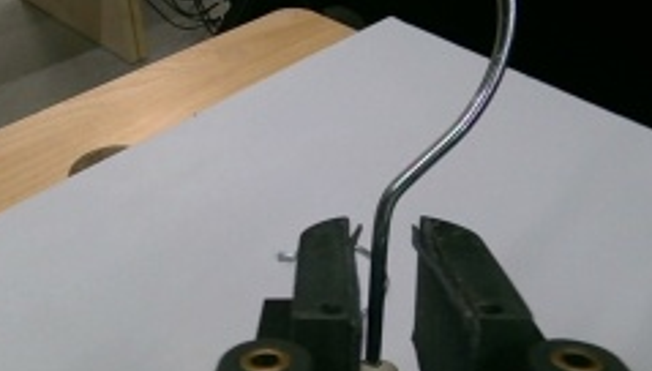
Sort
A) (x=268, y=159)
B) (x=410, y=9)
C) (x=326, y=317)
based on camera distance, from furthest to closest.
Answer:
(x=410, y=9) > (x=268, y=159) > (x=326, y=317)

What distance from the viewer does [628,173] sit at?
0.342 m

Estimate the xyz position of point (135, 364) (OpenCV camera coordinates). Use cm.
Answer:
(-7.6, 7.1, 22.8)

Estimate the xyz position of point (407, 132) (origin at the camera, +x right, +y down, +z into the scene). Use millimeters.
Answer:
(49, -31, 361)

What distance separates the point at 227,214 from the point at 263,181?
30 millimetres

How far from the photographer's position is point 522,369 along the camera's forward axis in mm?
71

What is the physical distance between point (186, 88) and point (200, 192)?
0.136m

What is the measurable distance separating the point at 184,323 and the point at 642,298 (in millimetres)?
208

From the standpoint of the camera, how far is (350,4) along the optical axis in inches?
52.78

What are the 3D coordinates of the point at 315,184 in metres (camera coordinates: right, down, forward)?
(-0.006, 0.000, 0.319)

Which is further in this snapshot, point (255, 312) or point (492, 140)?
point (492, 140)

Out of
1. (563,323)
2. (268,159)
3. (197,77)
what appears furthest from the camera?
(197,77)

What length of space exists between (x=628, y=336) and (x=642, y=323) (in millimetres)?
12

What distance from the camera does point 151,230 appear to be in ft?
0.936

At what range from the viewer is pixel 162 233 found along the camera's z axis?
0.284 metres

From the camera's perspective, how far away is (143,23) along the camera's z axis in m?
1.583

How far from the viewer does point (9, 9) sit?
178.3 centimetres

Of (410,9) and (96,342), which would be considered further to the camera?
(410,9)

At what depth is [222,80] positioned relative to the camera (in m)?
0.431

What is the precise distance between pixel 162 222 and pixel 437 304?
0.732 feet

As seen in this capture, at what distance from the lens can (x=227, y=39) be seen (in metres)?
0.478

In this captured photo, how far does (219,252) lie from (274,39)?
0.828 feet
